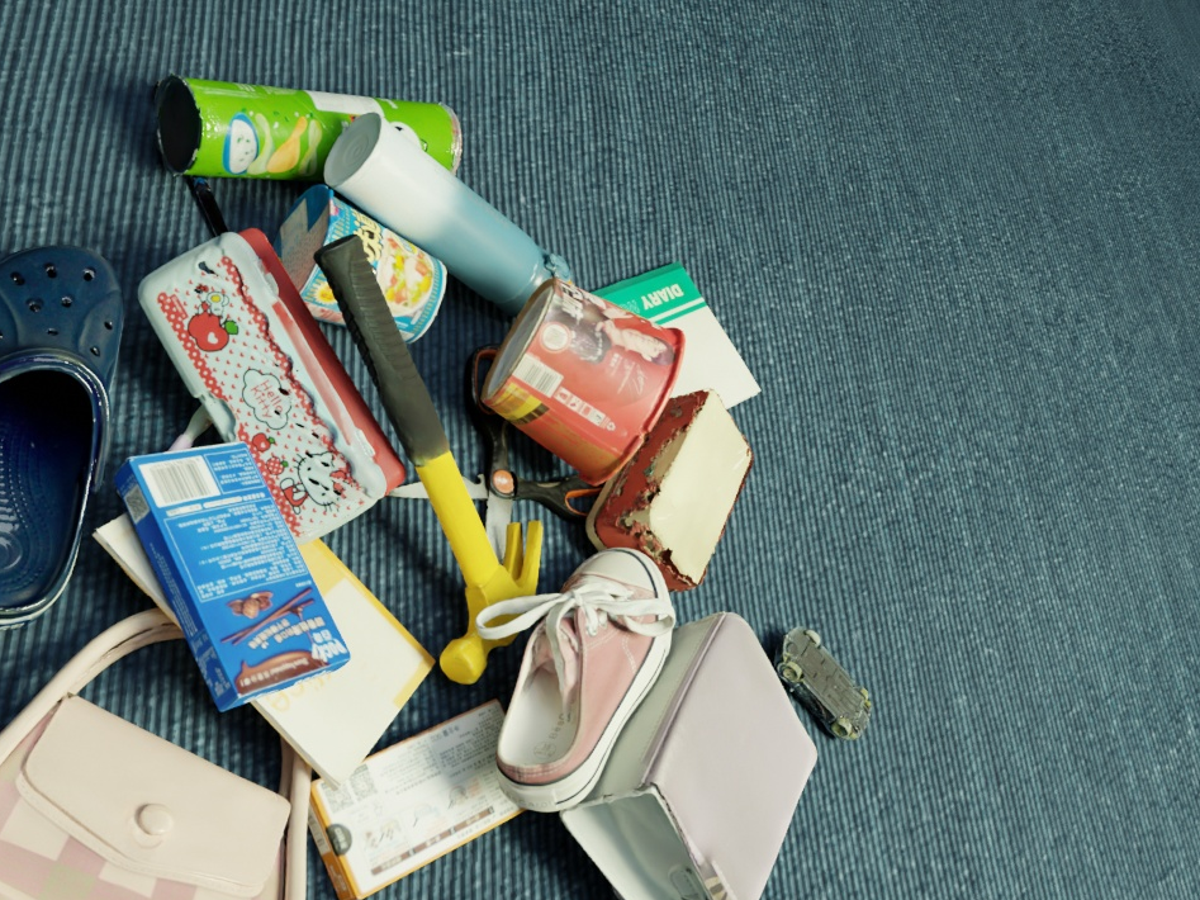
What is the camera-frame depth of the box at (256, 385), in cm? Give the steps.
Edges: (190, 251), (351, 520)
True span across the line of sight ≈ 20.8 cm
Apparent span = √((351 - 190)² + (520 - 251)²) = 313 px
Focal length ≈ 1160 px
Depth = focal length · true span / apparent span = 1160 · 20.8 / 313 = 77.1 cm
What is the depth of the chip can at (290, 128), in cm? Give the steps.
Edges: (156, 120), (462, 153)
True span across the line of sight ≈ 23.7 cm
Apparent span = √((462 - 156)² + (153 - 120)²) = 308 px
Depth = focal length · true span / apparent span = 1160 · 23.7 / 308 = 89.3 cm
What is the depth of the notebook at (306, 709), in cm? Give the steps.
Edges: (125, 513), (363, 762)
True span across the line of sight ≈ 21.7 cm
Apparent span = √((363 - 125)² + (762 - 513)²) = 344 px
Depth = focal length · true span / apparent span = 1160 · 21.7 / 344 = 73.2 cm
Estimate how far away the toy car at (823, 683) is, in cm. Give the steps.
Edges: (783, 637), (863, 731)
True span across the line of sight ≈ 10.3 cm
Apparent span = √((863 - 783)² + (731 - 637)²) = 123 px
Depth = focal length · true span / apparent span = 1160 · 10.3 / 123 = 97.1 cm
